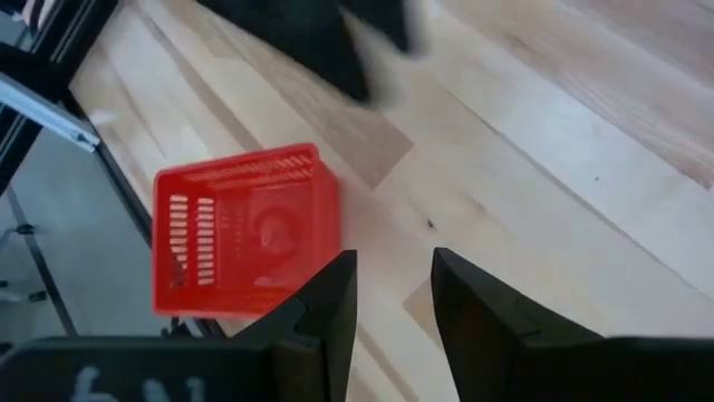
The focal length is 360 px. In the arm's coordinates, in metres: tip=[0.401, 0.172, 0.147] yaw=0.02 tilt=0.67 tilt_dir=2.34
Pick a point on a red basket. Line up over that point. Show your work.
Red basket: pixel (247, 207)
Spot straight below the gripper: (479, 253)
Gap right in the image: about -0.194 m
Gap up in the image: about 0.038 m
Image right, in the arm's axes = (cos(yaw), sin(yaw)) = (cos(0.02), sin(0.02)) = (1.000, 0.020)
Image up, in the arm's axes = (-sin(yaw), cos(yaw)) = (-0.020, 1.000)
Move = gap right * image right + gap up * image up = -0.194 * (1.000, 0.020) + 0.038 * (-0.020, 1.000) = (-0.195, 0.034) m
New position = tip + move = (0.401, 0.172) + (-0.195, 0.034) = (0.206, 0.206) m
Distance to move = sqrt((-0.195)^2 + 0.034^2) = 0.198 m
Lined up before the move (within 0.02 m)? 0.198 >= 0.02, so no
